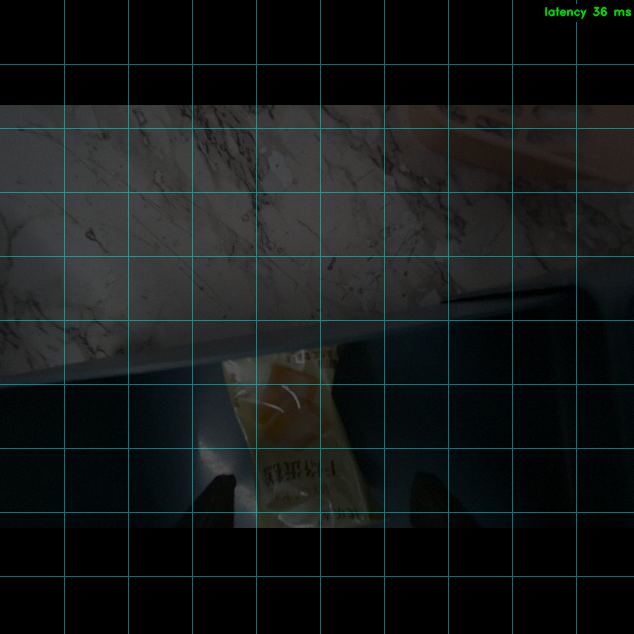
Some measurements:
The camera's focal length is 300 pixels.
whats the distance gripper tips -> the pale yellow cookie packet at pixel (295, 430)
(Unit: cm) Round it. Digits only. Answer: 2
